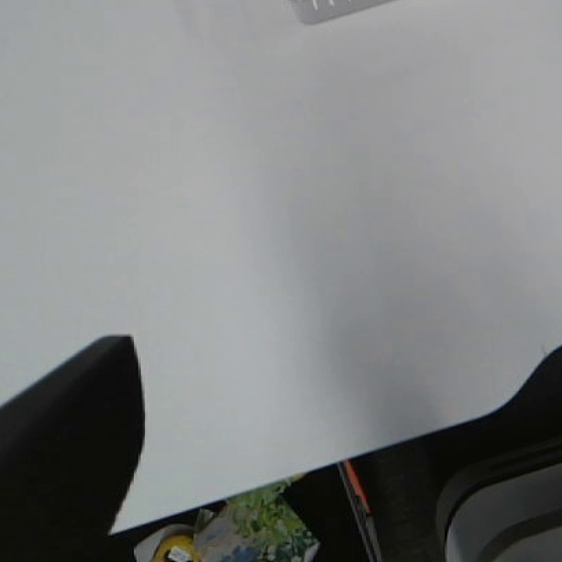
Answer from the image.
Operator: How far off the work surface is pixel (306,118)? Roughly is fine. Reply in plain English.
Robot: Its height is 0 millimeters.
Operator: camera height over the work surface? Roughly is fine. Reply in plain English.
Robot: It's 387 millimeters up.
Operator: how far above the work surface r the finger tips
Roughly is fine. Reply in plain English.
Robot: I'd estimate 262 millimeters.
